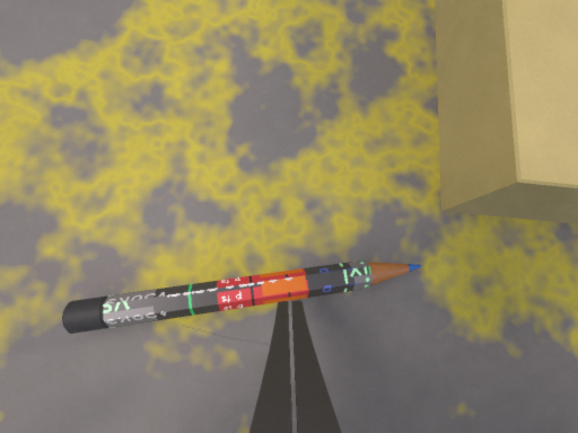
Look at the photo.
How far is the pencil near <225, 294> beyond where the jaws currently end, along the gripper axis?
Answer: 0.010 metres
wrist view, how much up or down to line the jaws with the point at <444, 142>?
Answer: up: 0.043 metres
If the jaws kept going straight ahead, would they pass within 0.05 metres of the pencil near <225, 294>? Answer yes or no.
Answer: yes
